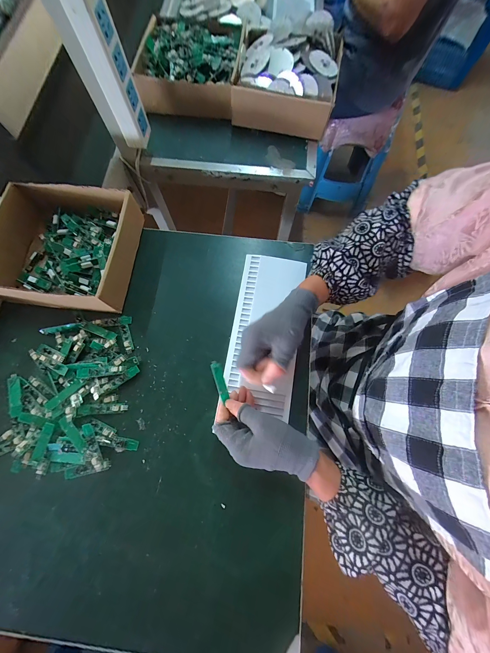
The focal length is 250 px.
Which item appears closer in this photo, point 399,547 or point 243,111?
point 399,547

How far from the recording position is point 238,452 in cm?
30.8

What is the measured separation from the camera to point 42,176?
0.581 meters

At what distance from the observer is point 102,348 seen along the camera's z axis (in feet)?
1.282

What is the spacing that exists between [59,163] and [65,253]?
0.346m

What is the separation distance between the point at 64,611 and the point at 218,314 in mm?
439

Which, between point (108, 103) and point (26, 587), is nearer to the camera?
point (26, 587)

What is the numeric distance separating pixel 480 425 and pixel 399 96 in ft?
3.845

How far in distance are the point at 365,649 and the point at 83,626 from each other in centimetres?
115.1

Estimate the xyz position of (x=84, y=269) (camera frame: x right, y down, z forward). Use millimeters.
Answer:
(-268, -95, 410)

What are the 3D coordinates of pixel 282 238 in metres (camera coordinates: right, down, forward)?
(0.103, -0.241, 0.671)

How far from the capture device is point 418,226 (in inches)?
12.25

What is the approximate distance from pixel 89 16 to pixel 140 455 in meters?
0.583

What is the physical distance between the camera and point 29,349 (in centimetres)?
39.8

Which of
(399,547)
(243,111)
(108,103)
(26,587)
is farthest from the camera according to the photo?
(243,111)

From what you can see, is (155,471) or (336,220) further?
(336,220)

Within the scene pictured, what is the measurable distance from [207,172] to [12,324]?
1.491ft

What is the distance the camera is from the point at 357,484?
29.7cm

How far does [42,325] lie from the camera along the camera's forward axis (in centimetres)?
41.4

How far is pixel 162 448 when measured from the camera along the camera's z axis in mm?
362

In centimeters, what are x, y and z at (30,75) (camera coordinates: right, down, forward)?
(-55.7, -65.2, 63.7)

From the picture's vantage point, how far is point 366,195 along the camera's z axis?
128.1cm

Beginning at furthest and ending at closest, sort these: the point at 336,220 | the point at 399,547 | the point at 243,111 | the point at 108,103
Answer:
the point at 336,220
the point at 243,111
the point at 108,103
the point at 399,547
